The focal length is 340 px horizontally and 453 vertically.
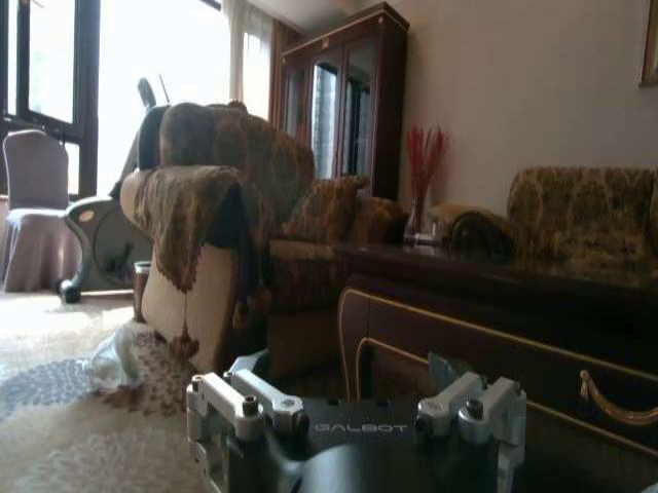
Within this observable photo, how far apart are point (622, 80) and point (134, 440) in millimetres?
2908

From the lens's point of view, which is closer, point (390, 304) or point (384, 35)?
point (390, 304)

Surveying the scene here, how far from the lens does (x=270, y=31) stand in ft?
13.23

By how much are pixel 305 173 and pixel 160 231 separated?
1.12m

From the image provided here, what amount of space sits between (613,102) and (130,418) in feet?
9.41

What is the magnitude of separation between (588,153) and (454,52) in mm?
1255

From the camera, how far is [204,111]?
169.9cm

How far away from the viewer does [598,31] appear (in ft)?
7.13

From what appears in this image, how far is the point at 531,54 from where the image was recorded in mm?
2468

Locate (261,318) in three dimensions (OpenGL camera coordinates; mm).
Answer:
(-268, -192, -1260)

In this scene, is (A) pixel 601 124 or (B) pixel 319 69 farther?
(B) pixel 319 69

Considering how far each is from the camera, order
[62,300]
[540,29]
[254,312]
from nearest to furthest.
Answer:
[254,312] < [62,300] < [540,29]

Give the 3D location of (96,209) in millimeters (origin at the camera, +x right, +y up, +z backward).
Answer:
(-1639, 218, -2307)

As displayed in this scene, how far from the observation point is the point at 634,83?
6.685 feet

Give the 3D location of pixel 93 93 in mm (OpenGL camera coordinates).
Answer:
(-2169, 1066, -3012)

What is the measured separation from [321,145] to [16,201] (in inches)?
104.89

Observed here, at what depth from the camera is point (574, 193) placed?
6.723 feet

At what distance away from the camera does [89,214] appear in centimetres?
229.0

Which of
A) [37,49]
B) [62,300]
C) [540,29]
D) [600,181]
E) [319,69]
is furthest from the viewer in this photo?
[319,69]

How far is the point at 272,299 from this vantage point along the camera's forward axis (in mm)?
1253

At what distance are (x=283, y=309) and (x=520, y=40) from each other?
2.44m

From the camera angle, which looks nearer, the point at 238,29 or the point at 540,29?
the point at 540,29

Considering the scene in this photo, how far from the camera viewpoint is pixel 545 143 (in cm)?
238.2
